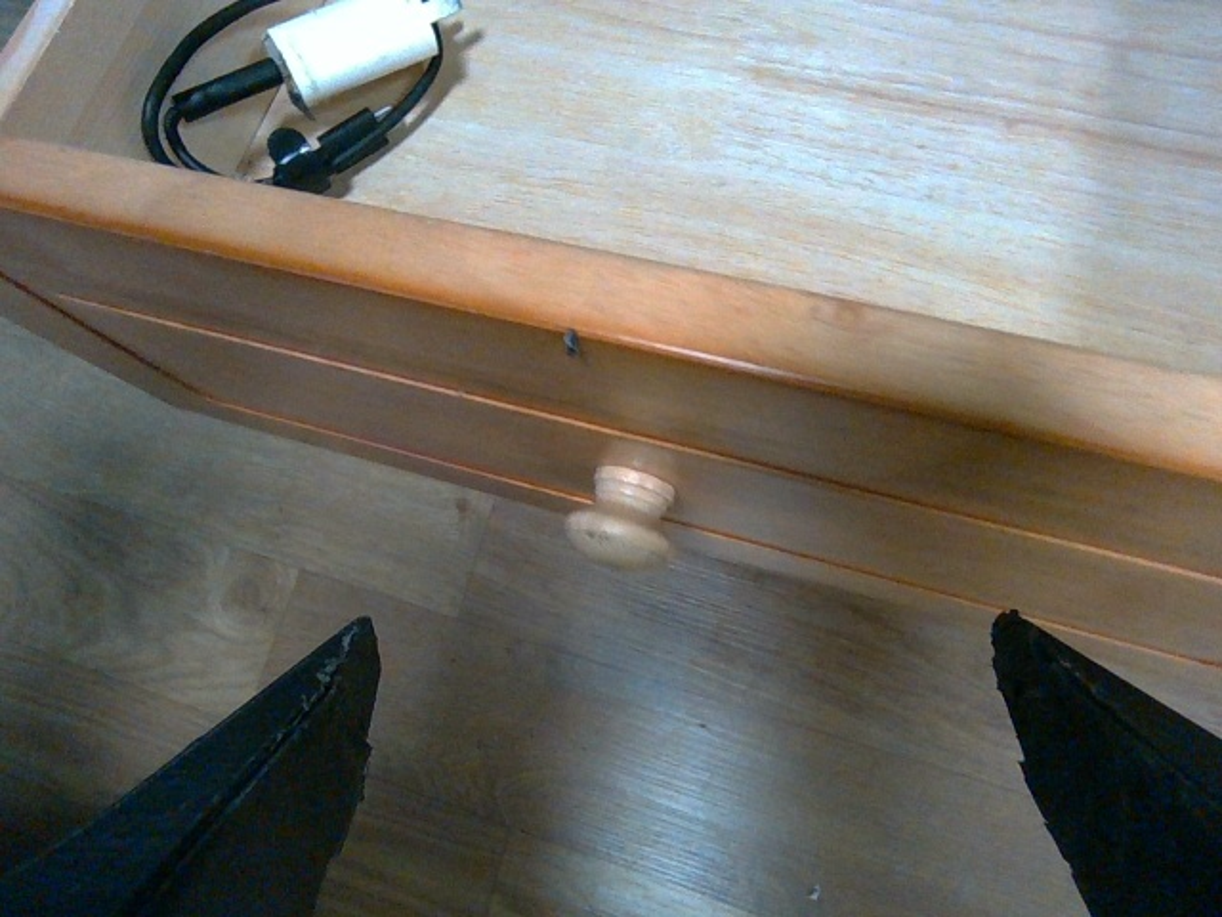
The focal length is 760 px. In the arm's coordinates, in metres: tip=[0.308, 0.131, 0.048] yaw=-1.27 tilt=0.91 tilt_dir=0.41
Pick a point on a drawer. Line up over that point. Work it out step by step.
Drawer: pixel (800, 335)
Spot straight below the gripper: (710, 738)
Gap right in the picture ≈ 0.019 m
Gap up in the picture ≈ 0.036 m
Picture right, in the arm's axes = (cos(yaw), sin(yaw)) = (cos(-1.27), sin(-1.27)) = (0.296, -0.955)
Picture up, in the arm's axes = (-sin(yaw), cos(yaw)) = (0.955, 0.296)
Move = gap right · picture right + gap up · picture up = 0.019 · (0.296, -0.955) + 0.036 · (0.955, 0.296) = (0.040, -0.007) m
Target = tip + move = (0.308, 0.131) + (0.040, -0.007) = (0.348, 0.124) m
Distance to move = √(0.040² + (-0.007)²) = 0.041 m
Lined up to begin with (within 0.02 m)? 0.041 ≥ 0.02, so no
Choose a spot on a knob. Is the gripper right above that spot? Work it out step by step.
Knob: pixel (621, 518)
Spot straight below the gripper: (710, 738)
Gap right in the picture ≈ -0.012 m
Gap up in the picture ≈ 0.031 m
Picture right, in the arm's axes = (cos(yaw), sin(yaw)) = (cos(-1.27), sin(-1.27)) = (0.296, -0.955)
Picture up, in the arm's axes = (-sin(yaw), cos(yaw)) = (0.955, 0.296)
Move = gap right · picture right + gap up · picture up = -0.012 · (0.296, -0.955) + 0.031 · (0.955, 0.296) = (0.026, 0.021) m
Target = tip + move = (0.308, 0.131) + (0.026, 0.021) = (0.334, 0.152) m
Distance to move = √(0.026² + 0.021²) = 0.033 m
Lined up (within 0.02 m)? 0.033 ≥ 0.02, so no
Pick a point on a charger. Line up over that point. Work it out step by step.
Charger: pixel (361, 50)
Spot straight below the gripper: (710, 738)
Gap right in the picture ≈ -0.093 m
Gap up in the picture ≈ 0.185 m
Picture right, in the arm's axes = (cos(yaw), sin(yaw)) = (cos(-1.27), sin(-1.27)) = (0.296, -0.955)
Picture up, in the arm's axes = (-sin(yaw), cos(yaw)) = (0.955, 0.296)
Move = gap right · picture right + gap up · picture up = -0.093 · (0.296, -0.955) + 0.185 · (0.955, 0.296) = (0.149, 0.144) m
Target = tip + move = (0.308, 0.131) + (0.149, 0.144) = (0.457, 0.275) m
Distance to move = √(0.149² + 0.144²) = 0.207 m
Lined up to begin with (within 0.02 m)? 0.207 ≥ 0.02, so no
